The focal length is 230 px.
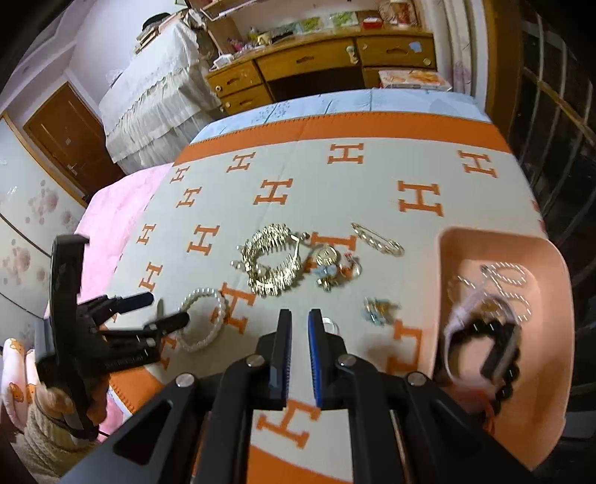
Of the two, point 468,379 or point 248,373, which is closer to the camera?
point 248,373

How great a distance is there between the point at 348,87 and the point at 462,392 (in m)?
1.199

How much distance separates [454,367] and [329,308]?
11.5 centimetres

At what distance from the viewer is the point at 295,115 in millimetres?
373

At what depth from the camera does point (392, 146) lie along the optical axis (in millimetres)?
253

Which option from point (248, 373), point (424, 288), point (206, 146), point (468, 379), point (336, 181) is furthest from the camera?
point (206, 146)

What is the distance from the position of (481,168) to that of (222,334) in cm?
34.5

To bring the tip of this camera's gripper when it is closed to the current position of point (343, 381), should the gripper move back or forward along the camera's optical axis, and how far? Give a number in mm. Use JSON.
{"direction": "back", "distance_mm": 58}

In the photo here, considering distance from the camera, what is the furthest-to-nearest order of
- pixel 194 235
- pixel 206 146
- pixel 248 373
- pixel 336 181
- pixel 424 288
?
pixel 206 146 → pixel 194 235 → pixel 336 181 → pixel 424 288 → pixel 248 373

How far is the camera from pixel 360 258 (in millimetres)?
198

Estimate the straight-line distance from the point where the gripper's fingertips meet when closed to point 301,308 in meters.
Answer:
0.065

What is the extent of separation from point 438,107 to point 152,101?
1.630 meters

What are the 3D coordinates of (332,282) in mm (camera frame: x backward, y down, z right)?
(-195, 23, 28)

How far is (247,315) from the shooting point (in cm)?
20.6

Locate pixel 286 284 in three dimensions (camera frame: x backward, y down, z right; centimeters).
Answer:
(-20.7, 2.6, -1.2)

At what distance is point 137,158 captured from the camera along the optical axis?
1523mm

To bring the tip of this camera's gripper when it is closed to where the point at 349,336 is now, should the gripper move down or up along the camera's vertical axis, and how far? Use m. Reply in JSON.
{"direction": "down", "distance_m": 0.026}

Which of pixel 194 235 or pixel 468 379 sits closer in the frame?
pixel 468 379

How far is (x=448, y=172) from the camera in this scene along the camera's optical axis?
20.6 centimetres

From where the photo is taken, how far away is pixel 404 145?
0.810 feet

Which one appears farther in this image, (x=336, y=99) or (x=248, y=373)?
(x=336, y=99)

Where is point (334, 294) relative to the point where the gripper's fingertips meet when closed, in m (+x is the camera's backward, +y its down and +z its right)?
(-0.060, -0.004, 0.028)

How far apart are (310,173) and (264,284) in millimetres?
150

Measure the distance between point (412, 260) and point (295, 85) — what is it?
120.2 centimetres

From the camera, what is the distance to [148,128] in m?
1.204

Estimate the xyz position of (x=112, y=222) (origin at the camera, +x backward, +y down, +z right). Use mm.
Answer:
(-809, -163, -893)

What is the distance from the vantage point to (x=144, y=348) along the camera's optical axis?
0.140 m
